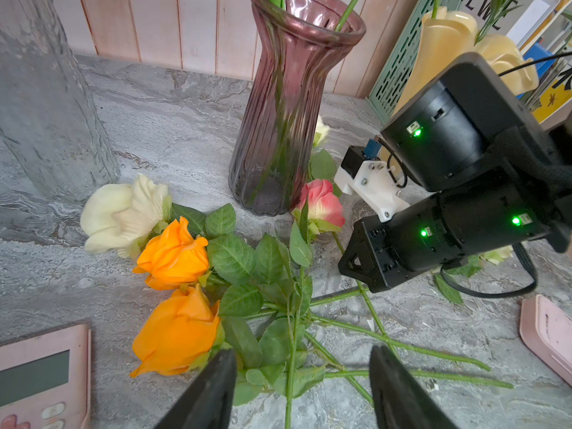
from the fingertips, is the flowers at pixel (x=293, y=335) under 5 cm away
Answer:
no
What forward advance puts the fingertips level with the pink rose at pixel (x=321, y=203)? Give it in cm.
Answer:
It's 20.7 cm.
Right or left: which way to slide the gripper toward the pink rose at pixel (x=321, y=203)?
Answer:
For the pink rose at pixel (x=321, y=203), it's right.
